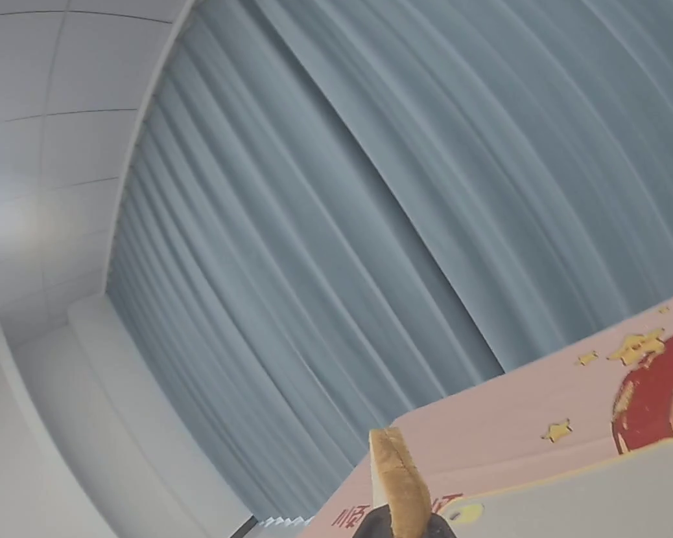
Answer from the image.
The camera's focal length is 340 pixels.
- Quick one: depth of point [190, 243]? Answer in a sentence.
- In this image, the depth of point [190, 243] is roughly 2.0 metres.
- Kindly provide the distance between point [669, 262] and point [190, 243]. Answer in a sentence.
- The distance of point [669, 262] from point [190, 243] is about 2.2 metres.
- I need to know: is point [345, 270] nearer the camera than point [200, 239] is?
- yes
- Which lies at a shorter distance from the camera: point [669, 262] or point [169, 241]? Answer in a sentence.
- Looking at point [669, 262] and point [169, 241], the camera sits closer to point [669, 262].
